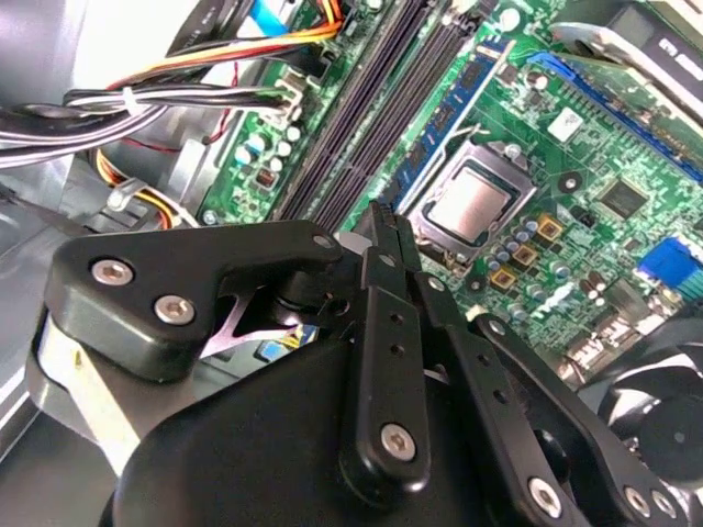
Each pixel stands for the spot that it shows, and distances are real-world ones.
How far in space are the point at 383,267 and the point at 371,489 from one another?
6.8 cm

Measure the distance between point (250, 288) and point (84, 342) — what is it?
1.48 inches

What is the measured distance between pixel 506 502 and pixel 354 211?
0.18m

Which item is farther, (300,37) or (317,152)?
(317,152)

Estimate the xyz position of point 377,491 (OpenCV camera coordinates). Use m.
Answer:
(0.004, 0.033, 0.061)

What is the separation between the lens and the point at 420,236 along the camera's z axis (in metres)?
0.24

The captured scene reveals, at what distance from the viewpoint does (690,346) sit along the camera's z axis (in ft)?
0.63

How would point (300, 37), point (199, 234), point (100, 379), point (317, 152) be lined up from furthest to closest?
point (317, 152) → point (300, 37) → point (199, 234) → point (100, 379)

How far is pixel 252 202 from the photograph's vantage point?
23.3 centimetres

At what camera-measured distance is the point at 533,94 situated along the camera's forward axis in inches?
7.90

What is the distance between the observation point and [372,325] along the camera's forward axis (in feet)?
0.29

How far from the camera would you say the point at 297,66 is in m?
0.17

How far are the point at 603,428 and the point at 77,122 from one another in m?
0.19

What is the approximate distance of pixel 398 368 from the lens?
0.08 meters

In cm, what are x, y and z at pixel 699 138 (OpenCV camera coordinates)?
(11.6, -4.0, 14.3)

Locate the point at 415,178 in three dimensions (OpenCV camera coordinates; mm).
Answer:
(27, -34, 181)

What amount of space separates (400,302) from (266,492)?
5.5 cm

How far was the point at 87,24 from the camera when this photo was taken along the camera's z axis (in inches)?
8.18

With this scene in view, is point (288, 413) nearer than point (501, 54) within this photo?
Yes

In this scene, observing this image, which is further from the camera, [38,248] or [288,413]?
[38,248]

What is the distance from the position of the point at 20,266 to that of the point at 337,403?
0.15 meters

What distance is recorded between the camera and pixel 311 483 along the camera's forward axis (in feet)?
0.20

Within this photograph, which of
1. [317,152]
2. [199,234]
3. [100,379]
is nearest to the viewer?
[100,379]
